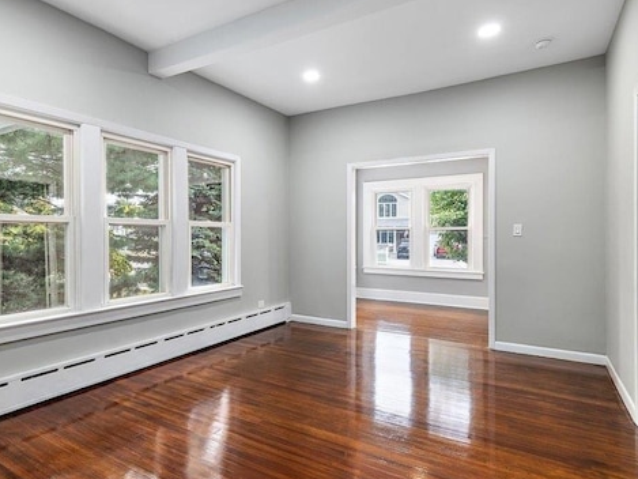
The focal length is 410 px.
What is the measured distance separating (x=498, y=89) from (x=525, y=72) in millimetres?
276

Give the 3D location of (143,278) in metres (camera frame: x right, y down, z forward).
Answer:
(-1.70, 0.37, 3.77)

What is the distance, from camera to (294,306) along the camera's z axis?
5.84m

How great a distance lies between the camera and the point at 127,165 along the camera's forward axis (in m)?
3.59

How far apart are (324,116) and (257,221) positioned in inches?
67.9

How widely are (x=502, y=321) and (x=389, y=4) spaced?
339cm

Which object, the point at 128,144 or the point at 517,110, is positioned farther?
the point at 517,110

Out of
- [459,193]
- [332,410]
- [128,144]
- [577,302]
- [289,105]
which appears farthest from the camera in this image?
[459,193]

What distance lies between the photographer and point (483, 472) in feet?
7.31

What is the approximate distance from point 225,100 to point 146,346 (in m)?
2.87

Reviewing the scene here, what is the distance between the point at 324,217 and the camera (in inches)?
220

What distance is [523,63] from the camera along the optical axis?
4246 millimetres

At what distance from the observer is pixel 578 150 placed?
13.9 ft

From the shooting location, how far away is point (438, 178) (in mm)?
7667

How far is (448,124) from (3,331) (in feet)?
15.4

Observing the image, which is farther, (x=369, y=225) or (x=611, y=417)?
(x=369, y=225)

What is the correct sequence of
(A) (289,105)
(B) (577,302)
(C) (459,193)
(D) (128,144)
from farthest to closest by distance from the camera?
(C) (459,193) > (A) (289,105) > (B) (577,302) > (D) (128,144)

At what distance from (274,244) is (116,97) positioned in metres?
2.78

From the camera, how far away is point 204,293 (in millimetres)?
4309

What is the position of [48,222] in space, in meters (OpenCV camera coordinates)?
(-2.10, -0.13, 2.94)

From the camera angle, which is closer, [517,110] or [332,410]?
[332,410]

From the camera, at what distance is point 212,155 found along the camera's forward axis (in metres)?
4.47

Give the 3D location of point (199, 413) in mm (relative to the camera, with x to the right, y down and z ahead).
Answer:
(-849, 1215, 2792)
